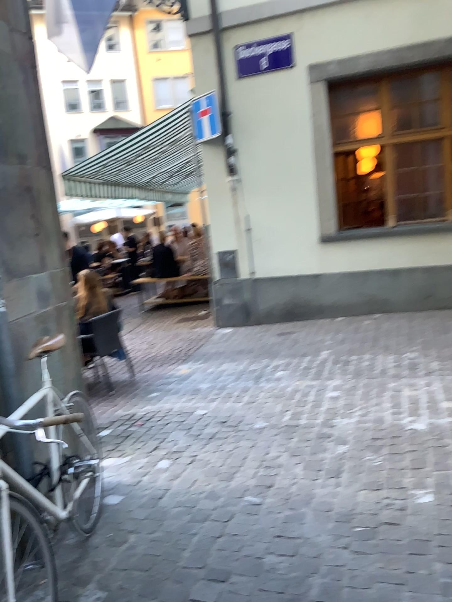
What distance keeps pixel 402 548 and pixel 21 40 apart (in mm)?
2865

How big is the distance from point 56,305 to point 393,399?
2.43m

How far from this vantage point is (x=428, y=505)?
229 cm

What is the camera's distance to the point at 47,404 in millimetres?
2094

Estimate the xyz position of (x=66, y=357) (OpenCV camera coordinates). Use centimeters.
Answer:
(-85, 34, 268)

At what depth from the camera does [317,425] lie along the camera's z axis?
3.37 meters

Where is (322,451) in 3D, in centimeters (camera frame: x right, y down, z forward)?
(58, 93, 297)

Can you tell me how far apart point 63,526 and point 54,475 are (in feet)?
1.36

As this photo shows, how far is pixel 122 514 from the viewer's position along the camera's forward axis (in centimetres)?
250

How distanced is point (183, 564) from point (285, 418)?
1662 millimetres

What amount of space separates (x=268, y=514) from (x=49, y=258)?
5.49 ft

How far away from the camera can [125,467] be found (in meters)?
3.06

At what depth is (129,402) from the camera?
4.56 m

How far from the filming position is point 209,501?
2561 millimetres

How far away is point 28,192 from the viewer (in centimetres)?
243

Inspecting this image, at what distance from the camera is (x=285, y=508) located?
242 centimetres

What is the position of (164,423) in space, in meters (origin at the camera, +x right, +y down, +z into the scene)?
(-0.46, 0.98, 3.82)

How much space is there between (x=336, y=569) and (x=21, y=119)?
2406 mm
